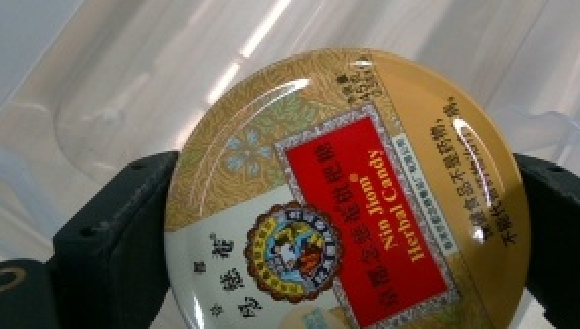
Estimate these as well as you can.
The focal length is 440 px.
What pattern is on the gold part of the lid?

Swirling lines with blue flowers

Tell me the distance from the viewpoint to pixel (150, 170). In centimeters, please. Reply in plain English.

Depth: 8.7 centimetres.

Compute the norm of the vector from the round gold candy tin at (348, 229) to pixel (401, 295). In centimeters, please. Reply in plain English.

Estimated: 1.5 centimetres.

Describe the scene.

A shiny round tin of Nin Jiom Herbal Candy sits between two dark gripper fingers. Its lid has a red label, a colorful round emblem and Chinese writing. Behind it is a clear plastic surface, with a pale, wood-like surface showing through.

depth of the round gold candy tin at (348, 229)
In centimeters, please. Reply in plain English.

I'd say 7.8 centimetres.

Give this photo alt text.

A round herbal candy tin held between the dark fingers of a gripper.

